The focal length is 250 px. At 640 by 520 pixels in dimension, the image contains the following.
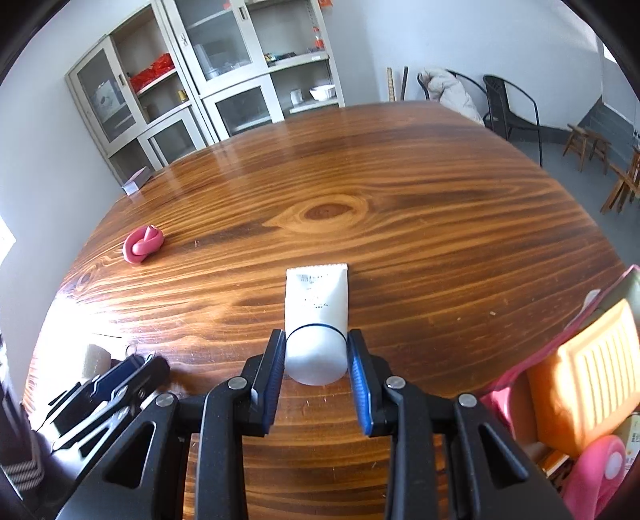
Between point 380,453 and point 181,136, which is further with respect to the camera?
point 181,136

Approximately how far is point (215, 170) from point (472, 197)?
40.3 cm

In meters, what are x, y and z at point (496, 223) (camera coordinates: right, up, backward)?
(0.162, 0.046, -0.172)

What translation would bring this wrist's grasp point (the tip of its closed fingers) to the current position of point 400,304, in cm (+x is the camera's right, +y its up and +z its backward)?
(5.4, 1.8, -2.2)

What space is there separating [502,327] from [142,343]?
286 millimetres

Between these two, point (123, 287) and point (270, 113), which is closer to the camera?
point (123, 287)

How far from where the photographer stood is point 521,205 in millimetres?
178

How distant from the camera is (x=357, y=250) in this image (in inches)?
7.42

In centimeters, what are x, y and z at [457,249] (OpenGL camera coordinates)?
(11.0, 2.0, -16.6)

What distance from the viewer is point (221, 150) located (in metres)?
0.480

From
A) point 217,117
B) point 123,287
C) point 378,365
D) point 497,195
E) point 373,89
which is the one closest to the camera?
point 378,365

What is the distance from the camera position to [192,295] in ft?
0.666

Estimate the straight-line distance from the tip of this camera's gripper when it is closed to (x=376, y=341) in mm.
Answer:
37

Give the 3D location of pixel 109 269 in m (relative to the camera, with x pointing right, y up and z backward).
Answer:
(-0.319, 0.010, -0.287)

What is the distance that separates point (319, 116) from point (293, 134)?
0.393 ft

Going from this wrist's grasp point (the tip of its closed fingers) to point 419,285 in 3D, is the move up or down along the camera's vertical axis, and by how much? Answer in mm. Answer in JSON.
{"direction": "up", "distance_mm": 30}

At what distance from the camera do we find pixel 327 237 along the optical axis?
206 millimetres

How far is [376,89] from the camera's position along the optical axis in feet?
4.403

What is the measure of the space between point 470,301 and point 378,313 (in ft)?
0.208

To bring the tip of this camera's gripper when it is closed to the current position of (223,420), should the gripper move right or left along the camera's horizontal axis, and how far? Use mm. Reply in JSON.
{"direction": "left", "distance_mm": 27}

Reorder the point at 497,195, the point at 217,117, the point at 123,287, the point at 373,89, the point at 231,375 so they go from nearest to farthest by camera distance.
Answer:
the point at 231,375
the point at 497,195
the point at 123,287
the point at 217,117
the point at 373,89

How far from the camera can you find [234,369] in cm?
14.8

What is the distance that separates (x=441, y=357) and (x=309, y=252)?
126 mm

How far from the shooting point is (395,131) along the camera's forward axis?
0.335 m

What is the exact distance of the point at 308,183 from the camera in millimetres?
272

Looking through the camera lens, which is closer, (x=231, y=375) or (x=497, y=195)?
(x=231, y=375)

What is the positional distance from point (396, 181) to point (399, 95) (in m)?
1.723
